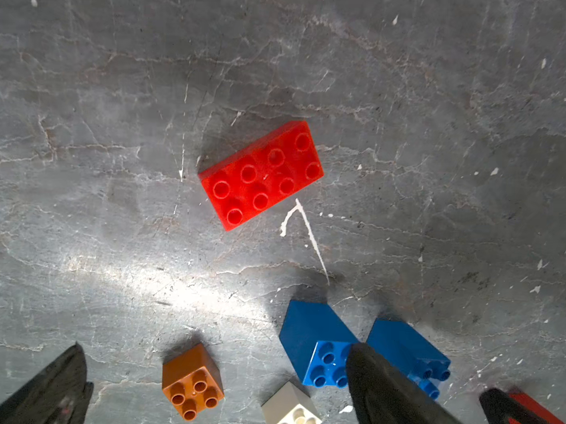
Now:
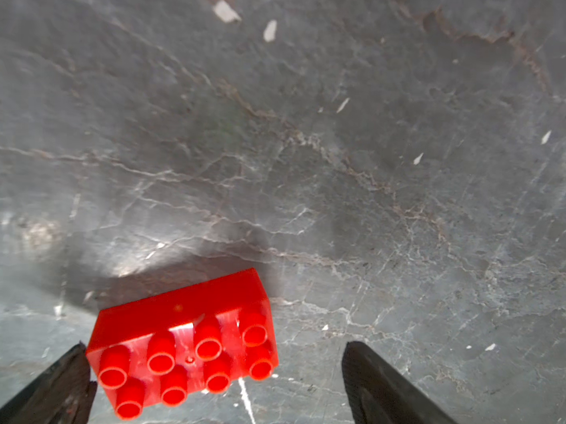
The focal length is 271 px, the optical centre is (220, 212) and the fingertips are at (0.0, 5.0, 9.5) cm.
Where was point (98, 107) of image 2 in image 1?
[194, 23]
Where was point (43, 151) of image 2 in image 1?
[166, 58]
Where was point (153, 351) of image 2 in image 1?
[242, 165]
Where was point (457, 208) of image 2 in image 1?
[433, 52]
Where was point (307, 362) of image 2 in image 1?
[352, 200]
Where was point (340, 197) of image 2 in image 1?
[348, 58]
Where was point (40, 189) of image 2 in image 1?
[166, 84]
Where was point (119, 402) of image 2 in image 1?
[226, 211]
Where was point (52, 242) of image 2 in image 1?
[174, 121]
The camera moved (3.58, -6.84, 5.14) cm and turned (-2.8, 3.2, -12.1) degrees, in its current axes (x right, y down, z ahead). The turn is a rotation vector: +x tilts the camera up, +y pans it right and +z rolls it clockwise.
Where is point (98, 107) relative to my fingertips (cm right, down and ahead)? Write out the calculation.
Match in image 1: (194, 23)
Lens distortion: small
Without the rotation = (194, 23) rotated by (2.8, -3.2, 12.1) degrees = (221, -1)
Shift in x = 221 - 98 = 123 px
Pixels from centre = 221 - 220 = 1 px
Depth = (focal length × move right - pixels from centre × move ahead) / shift = (271 × 3.58 - 1 × 5.14) / 123 = (970.18 - 5.14) / 123 = 965.04 / 123 = 7.8 cm
Right of the camera = (x - centre x) × depth / focal length = (98 - 220) × 7.8 / 271 = -3.5 cm
Down from the camera = (y - centre y) × depth / focal length = (107 - 212) × 7.8 / 271 = -3.0 cm
Offset = (right, down, depth) - fingertips = (-3.5, -3.0, 7.8) - (0.0, 5.0, 9.5) = (-3.5, -8.0, -1.7) cm
Between the fingers? no
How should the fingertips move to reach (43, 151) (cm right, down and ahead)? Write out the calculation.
Match in image 1: (166, 58)
Lens distortion: small
Without the rotation = (166, 58) rotated by (2.8, -3.2, 12.1) degrees = (185, 28)
Shift in x = 185 - 43 = 142 px
Pixels from centre = 185 - 220 = -35 px
Depth = (focal length × move right - pixels from centre × move ahead) / shift = (271 × 3.58 - (-35) × 5.14) / 142 = (970.18 - (-179.9)) / 142 = 1150.08 / 142 = 8.1 cm
Right of the camera = (x - centre x) × depth / focal length = (43 - 220) × 8.1 / 271 = -5.3 cm
Down from the camera = (y - centre y) × depth / focal length = (151 - 212) × 8.1 / 271 = -1.8 cm
Offset = (right, down, depth) - fingertips = (-5.3, -1.8, 8.1) - (0.0, 5.0, 9.5) = (-5.3, -6.8, -1.4) cm
Between the fingers? no
